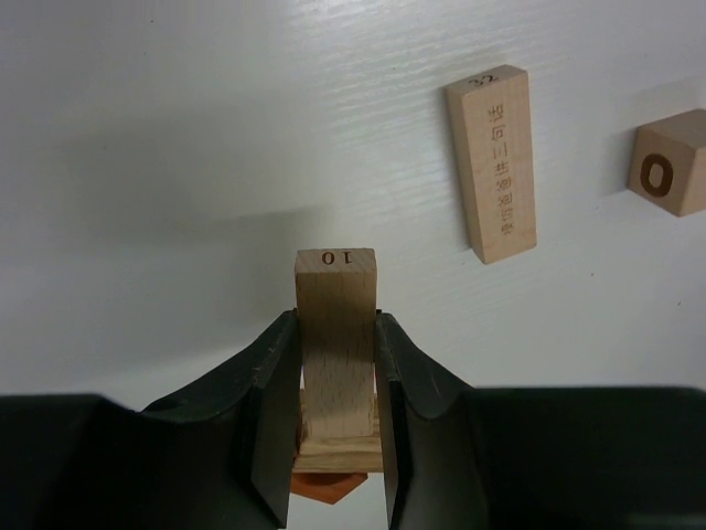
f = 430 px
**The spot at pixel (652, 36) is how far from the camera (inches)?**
6.2

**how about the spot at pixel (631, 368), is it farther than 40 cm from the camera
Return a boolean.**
false

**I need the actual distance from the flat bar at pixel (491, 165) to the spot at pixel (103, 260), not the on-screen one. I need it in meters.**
0.150

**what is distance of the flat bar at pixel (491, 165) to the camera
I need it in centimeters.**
16.0

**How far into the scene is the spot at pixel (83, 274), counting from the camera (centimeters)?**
16.3

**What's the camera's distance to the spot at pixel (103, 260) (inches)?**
6.4

